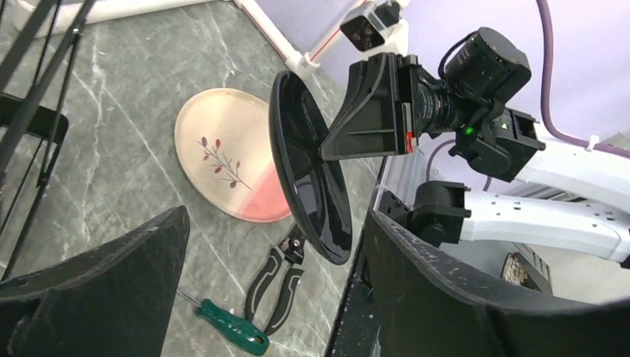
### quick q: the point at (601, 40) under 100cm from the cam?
yes

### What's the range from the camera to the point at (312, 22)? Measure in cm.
roughly 73.7cm

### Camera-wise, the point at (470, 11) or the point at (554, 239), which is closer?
the point at (554, 239)

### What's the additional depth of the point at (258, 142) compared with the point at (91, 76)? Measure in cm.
roughly 11.8cm

